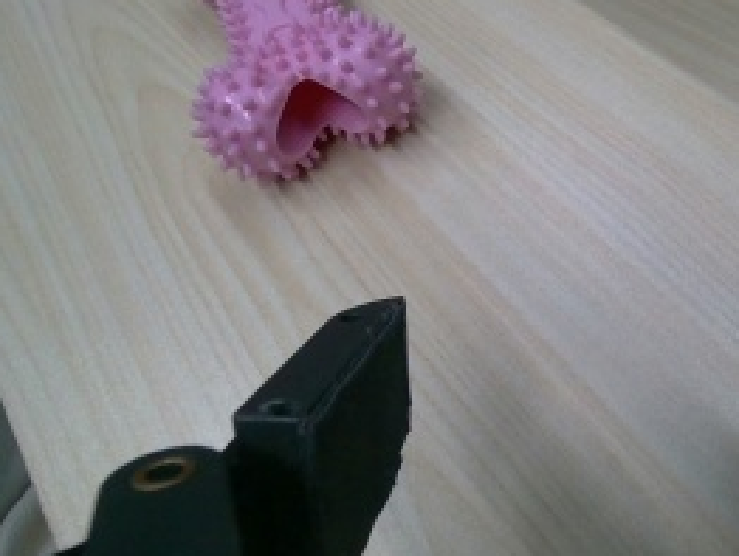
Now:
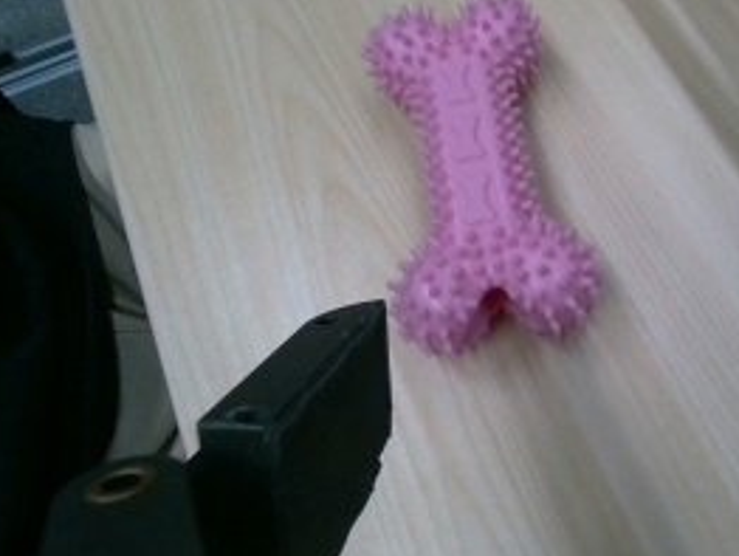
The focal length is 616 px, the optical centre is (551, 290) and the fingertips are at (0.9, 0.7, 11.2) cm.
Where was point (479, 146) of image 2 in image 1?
out of view
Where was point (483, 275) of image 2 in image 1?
[287, 67]
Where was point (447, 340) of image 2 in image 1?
[267, 155]
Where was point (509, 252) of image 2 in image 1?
[310, 42]
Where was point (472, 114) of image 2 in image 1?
out of view
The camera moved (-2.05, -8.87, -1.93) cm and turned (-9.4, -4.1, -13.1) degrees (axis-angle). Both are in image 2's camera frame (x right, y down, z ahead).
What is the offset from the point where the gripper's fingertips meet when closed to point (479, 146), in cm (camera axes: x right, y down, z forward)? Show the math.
In image 1: out of view, so can't triangulate
Estimated depth ≈ 17.7 cm
Right of the camera = (x - centre x) * depth / focal length = (479 - 551) * 17.7 / 616 = -2.1 cm
Down from the camera = (y - centre y) * depth / focal length = (146 - 290) * 17.7 / 616 = -4.1 cm
From the fingertips = (right, down, depth) - fingertips = (-2.1, -4.1, 17.7) - (0.9, 0.7, 11.2) = (-3.0, -4.8, 6.5) cm
Between the fingers? no
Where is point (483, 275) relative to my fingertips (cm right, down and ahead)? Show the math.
In image 1: (287, 67)
Lens distortion: small
With the camera's turn undone = (287, 67) rotated by (9.4, 4.1, 13.1) degrees = (390, -102)
Shift in y = -102 - 275 = -377 px
Pixels from centre = -102 - 290 = -392 px
Depth = (focal length * move down - pixels from centre * move ahead) / shift = (616 * (-8.87) - (-392) * (-1.93)) / (-377) = (-5463.92 - 756.56) / (-377) = -6220.48 / (-377) = 16.5 cm
Right of the camera = (x - centre x) * depth / focal length = (483 - 551) * 16.5 / 616 = -1.8 cm
Down from the camera = (y - centre y) * depth / focal length = (275 - 290) * 16.5 / 616 = -0.4 cm
From the fingertips = (right, down, depth) - fingertips = (-1.8, -0.4, 16.5) - (0.9, 0.7, 11.2) = (-2.7, -1.1, 5.3) cm
Between the fingers? no
